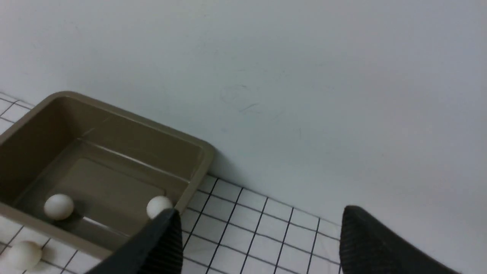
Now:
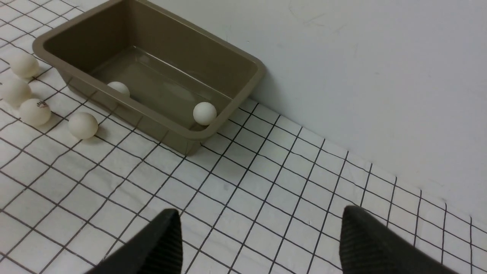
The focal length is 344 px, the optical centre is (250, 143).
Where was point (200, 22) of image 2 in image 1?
[139, 110]
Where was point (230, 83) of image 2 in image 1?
[182, 167]
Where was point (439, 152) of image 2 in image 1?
[412, 220]
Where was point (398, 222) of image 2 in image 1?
out of view
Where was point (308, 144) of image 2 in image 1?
[275, 219]
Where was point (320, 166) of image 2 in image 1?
[289, 245]
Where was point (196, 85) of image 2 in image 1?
[148, 171]
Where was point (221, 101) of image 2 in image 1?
[177, 184]
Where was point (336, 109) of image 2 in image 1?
[296, 182]
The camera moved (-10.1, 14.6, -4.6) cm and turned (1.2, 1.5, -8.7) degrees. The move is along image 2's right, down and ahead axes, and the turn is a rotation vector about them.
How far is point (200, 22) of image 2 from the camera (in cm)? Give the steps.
In image 1: (139, 110)
Lens distortion: small
With the camera's turn undone = (139, 110) rotated by (-1.2, -1.5, 8.7) degrees = (135, 100)
Shift in y = 100 − 22 = 78 px
Pixels from centre = 100 − 143 = -43 px
Depth = (focal length × move down − pixels from centre × move ahead) ÷ shift = (344 × 14.6 − (-43) × (-4.6)) ÷ 78 = (5022.4 − 197.8) ÷ 78 = 4824.6 ÷ 78 = 61.9 cm
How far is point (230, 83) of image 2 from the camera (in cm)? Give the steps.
In image 1: (182, 167)
Lens distortion: small
With the camera's turn undone = (182, 167) rotated by (-1.2, -1.5, 8.7) degrees = (169, 163)
Shift in y = 163 − 83 = 80 px
Pixels from centre = 163 − 143 = 20 px
Depth = (focal length × move down − pixels from centre × move ahead) ÷ shift = (344 × 14.6 − 20 × (-4.6)) ÷ 80 = (5022.4 − (-92)) ÷ 80 = 5114.4 ÷ 80 = 63.9 cm
